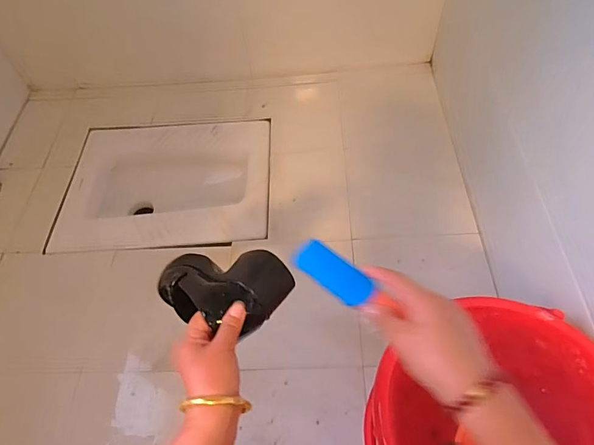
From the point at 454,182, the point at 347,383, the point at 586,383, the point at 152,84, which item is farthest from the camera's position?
the point at 152,84

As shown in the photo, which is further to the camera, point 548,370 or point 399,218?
point 399,218

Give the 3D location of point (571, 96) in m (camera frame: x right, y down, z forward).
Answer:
(0.427, -0.197, 0.621)

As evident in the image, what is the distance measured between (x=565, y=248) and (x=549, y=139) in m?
0.185

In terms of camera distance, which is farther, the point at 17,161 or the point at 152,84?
the point at 152,84

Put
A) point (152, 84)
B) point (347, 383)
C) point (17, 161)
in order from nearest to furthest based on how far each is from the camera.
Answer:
1. point (347, 383)
2. point (17, 161)
3. point (152, 84)

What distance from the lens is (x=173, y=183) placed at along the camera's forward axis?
1.312 metres

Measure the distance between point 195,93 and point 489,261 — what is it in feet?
3.461

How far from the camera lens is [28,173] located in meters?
1.192

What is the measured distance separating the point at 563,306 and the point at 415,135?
0.663 metres

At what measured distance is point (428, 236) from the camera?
0.982 metres

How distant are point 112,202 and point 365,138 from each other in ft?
2.580

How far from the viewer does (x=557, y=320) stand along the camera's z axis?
53.9 centimetres

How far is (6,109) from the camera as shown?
1243 mm

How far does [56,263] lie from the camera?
1.024 metres

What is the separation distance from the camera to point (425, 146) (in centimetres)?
114.0

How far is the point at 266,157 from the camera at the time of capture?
1.171 metres

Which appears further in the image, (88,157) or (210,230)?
(88,157)

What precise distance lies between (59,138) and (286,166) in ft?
2.405

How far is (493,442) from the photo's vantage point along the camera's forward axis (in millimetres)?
280

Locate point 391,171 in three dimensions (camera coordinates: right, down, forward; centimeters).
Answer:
(26.1, -14.3, 110.9)

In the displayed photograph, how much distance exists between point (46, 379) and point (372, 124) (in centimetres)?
105.5

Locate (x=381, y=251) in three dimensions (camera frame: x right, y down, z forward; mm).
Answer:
(207, 71, 974)
